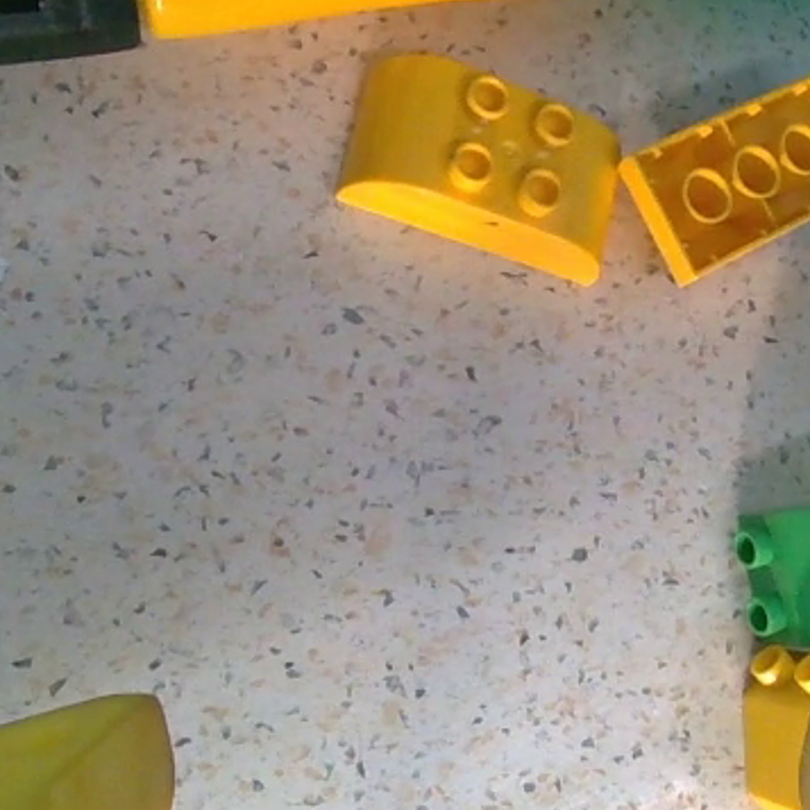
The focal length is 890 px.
With the wrist camera held in place, toward which side should the yellow lego at 736,180 be moved to centre it horizontally in the image?
=> left
In which vertical direction, as seen in the image, should the gripper move to get closer to the yellow lego at 736,180?
=> up
